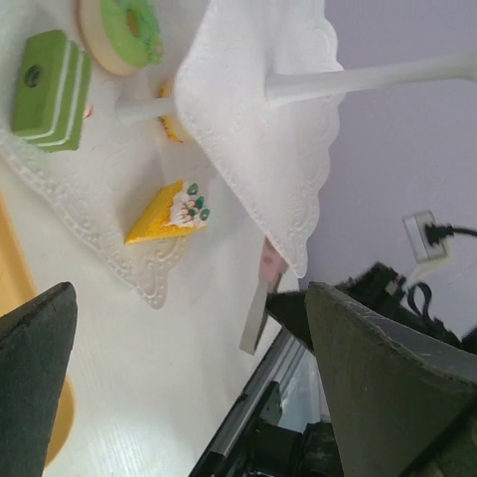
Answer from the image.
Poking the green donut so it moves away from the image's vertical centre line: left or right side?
right

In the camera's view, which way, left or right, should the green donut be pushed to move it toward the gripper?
right

